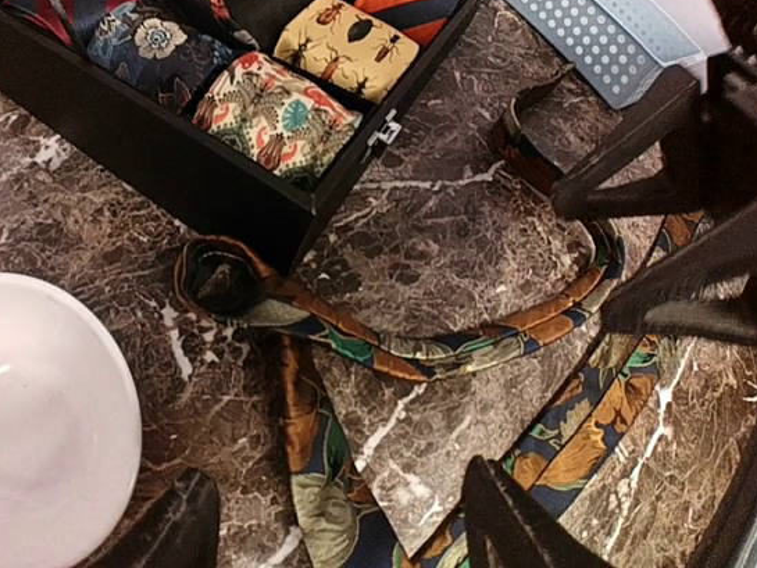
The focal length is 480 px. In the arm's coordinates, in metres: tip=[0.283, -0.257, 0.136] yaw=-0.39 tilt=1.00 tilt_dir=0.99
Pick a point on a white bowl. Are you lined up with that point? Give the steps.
White bowl: at (20, 429)
Going straight down, the gripper lands at: (265, 494)
Error right in the picture ≈ -0.114 m
Error up in the picture ≈ 0.015 m
Picture right, in the arm's axes = (cos(yaw), sin(yaw)) = (cos(-0.39), sin(-0.39)) = (0.925, -0.380)
Picture up, in the arm's axes = (-sin(yaw), cos(yaw)) = (0.380, 0.925)
Move = error right × picture right + error up × picture up = -0.114 × (0.925, -0.380) + 0.015 × (0.380, 0.925) = (-0.100, 0.057) m
Target = tip + move = (0.283, -0.257) + (-0.100, 0.057) = (0.183, -0.200) m
Distance to move = √((-0.100)² + 0.057²) = 0.115 m
Lined up (within 0.02 m)? 0.115 ≥ 0.02, so no
